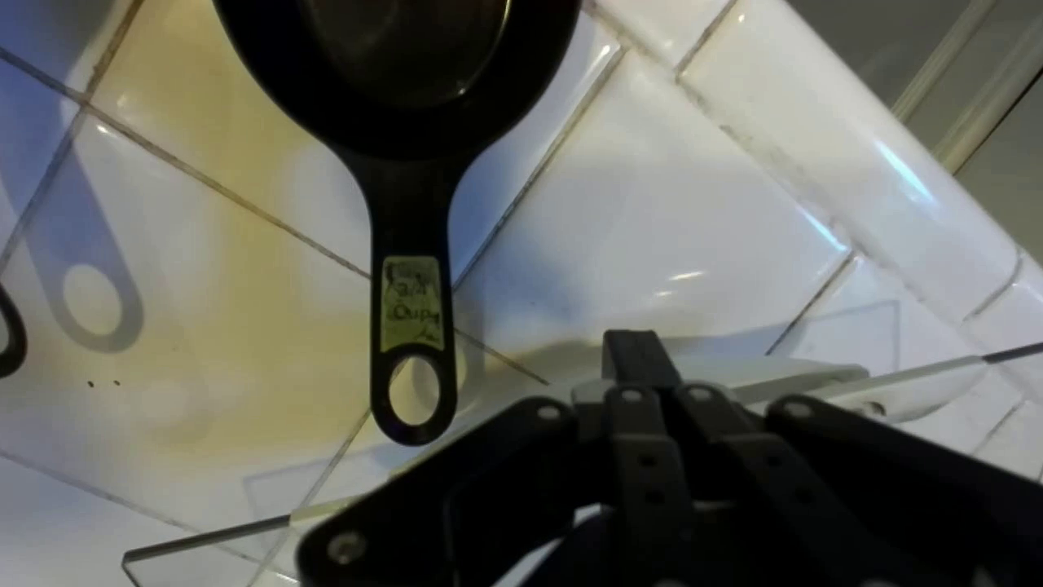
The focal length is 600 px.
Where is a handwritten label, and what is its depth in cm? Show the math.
Pixel: (411, 304)
Opposite edges: (381, 304), (441, 304)
Size in pixels = 441 - 381 = 60 px
Real size ≈ 1.5 cm
Depth = focal length · real size / size in pixels = 600 · 1.5 / 60 = 15.0 cm
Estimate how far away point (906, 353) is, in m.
0.23
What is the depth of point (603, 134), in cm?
18.4
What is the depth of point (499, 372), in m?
0.21
